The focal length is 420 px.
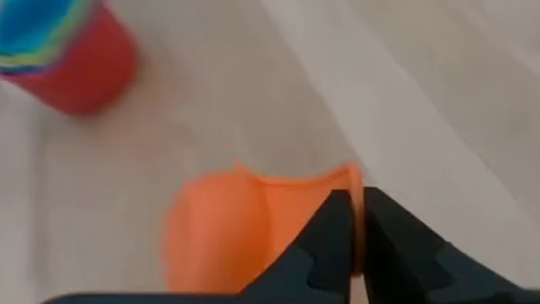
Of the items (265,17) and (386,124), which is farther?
(265,17)

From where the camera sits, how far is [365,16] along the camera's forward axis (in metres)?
0.253

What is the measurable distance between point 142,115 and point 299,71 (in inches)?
4.31

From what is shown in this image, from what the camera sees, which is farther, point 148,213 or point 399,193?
point 148,213

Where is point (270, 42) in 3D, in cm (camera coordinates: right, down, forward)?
(0.1, -7.1, 27.3)

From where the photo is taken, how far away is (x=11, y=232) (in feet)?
0.910

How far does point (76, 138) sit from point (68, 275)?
3.85 inches

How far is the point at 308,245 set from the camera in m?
0.073

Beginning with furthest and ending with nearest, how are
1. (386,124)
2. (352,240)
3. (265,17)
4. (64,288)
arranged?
(265,17) > (64,288) > (386,124) > (352,240)

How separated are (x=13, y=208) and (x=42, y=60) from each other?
100 millimetres

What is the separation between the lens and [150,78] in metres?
0.301

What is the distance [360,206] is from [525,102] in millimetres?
142

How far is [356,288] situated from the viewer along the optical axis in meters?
0.092

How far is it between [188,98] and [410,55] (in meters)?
0.140

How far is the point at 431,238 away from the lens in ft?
0.245

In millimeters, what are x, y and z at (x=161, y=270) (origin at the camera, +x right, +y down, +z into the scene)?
(-54, 60, 220)

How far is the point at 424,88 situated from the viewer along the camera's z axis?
212 millimetres

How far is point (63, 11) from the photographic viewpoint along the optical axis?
0.266 meters

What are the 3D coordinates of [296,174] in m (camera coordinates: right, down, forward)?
(0.014, 0.011, 0.216)

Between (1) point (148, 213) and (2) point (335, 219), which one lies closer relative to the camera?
(2) point (335, 219)

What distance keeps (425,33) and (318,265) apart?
7.89 inches

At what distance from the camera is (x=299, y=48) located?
260 millimetres

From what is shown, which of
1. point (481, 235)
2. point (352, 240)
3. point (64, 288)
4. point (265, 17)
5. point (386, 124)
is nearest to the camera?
point (352, 240)
